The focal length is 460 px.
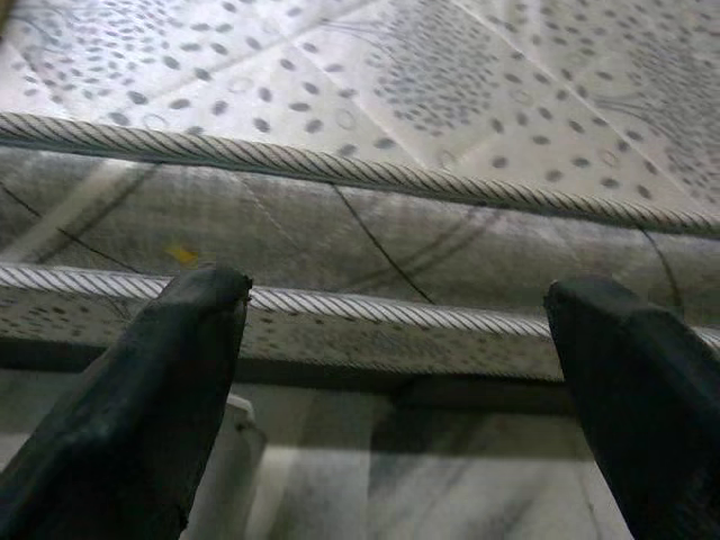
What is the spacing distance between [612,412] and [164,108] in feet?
0.597

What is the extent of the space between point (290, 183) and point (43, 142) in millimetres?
91

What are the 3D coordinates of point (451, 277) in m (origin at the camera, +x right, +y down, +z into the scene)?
(0.041, 0.006, 0.204)

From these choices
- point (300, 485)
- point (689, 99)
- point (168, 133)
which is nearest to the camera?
point (168, 133)

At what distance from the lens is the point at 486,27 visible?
0.767 ft

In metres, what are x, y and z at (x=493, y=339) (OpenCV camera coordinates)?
(0.069, 0.039, 0.239)

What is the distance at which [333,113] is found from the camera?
0.637 feet

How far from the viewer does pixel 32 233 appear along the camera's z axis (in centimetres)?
18.5

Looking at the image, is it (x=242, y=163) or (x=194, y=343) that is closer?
(x=194, y=343)

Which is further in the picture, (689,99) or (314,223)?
(689,99)

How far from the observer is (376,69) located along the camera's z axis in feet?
0.684

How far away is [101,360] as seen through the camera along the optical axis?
0.204 ft

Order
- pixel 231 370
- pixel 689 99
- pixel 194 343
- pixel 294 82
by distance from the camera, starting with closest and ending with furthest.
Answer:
1. pixel 194 343
2. pixel 231 370
3. pixel 294 82
4. pixel 689 99

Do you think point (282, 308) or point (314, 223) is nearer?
point (314, 223)

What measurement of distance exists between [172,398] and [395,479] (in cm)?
53.7

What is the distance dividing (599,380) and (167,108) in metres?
0.177

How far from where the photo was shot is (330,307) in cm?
21.6

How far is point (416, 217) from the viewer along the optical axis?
0.188 m

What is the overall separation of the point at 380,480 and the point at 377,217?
445 mm

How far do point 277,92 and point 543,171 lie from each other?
0.120 m

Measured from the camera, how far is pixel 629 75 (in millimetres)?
235

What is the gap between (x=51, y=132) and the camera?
6.57 inches

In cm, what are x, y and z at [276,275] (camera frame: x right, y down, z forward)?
(-3.7, 0.5, 20.3)
